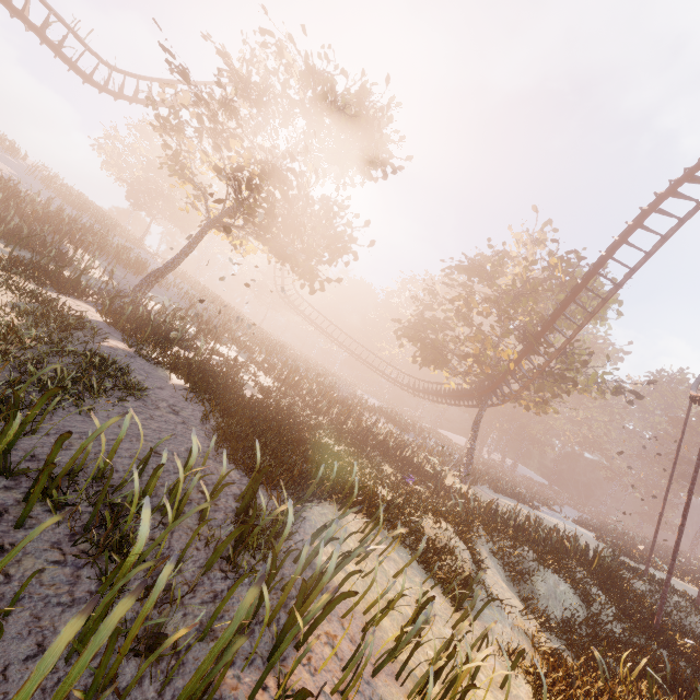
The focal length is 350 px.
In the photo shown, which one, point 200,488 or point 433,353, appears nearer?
point 200,488

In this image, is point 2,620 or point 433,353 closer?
point 2,620

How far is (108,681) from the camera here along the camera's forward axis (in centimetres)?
234

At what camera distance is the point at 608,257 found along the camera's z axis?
17984 millimetres

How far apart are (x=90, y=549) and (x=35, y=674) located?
2.13 meters

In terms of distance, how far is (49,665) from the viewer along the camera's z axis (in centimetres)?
158

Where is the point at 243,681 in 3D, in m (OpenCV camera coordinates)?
(-0.90, 2.79, 2.94)

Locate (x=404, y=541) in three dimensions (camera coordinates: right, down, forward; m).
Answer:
(1.44, 5.11, 9.32)

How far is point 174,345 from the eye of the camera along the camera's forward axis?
13.8m

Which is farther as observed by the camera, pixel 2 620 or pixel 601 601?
pixel 601 601

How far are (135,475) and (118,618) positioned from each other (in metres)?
2.10

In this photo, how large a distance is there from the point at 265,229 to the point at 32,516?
46.2ft

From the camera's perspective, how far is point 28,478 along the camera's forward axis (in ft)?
12.4

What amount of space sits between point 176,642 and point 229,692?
0.62 meters

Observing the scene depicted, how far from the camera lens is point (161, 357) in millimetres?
11344

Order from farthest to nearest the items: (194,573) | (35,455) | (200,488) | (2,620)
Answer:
(200,488) → (35,455) → (194,573) → (2,620)

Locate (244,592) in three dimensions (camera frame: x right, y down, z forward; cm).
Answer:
(-119, 274, 396)

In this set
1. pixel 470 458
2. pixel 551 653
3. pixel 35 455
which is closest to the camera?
pixel 35 455

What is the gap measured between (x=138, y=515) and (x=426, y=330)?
25.6 meters

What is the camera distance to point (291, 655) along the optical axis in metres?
3.53

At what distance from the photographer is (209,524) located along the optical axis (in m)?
4.78

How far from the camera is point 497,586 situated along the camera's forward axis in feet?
35.1

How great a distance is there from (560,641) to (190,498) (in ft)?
38.4
